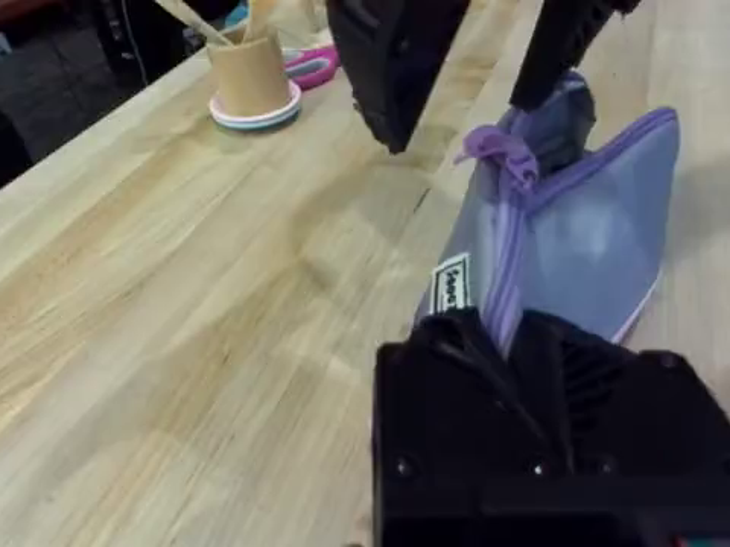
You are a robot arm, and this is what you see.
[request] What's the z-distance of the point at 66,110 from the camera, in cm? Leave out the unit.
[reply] 225.6
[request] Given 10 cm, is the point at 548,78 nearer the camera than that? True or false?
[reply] false
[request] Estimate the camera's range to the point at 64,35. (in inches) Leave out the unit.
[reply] 113.2
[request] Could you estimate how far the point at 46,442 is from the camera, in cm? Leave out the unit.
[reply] 26.8
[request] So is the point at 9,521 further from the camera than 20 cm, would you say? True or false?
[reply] true
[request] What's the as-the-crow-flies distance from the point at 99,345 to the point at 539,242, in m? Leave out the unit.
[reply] 0.242
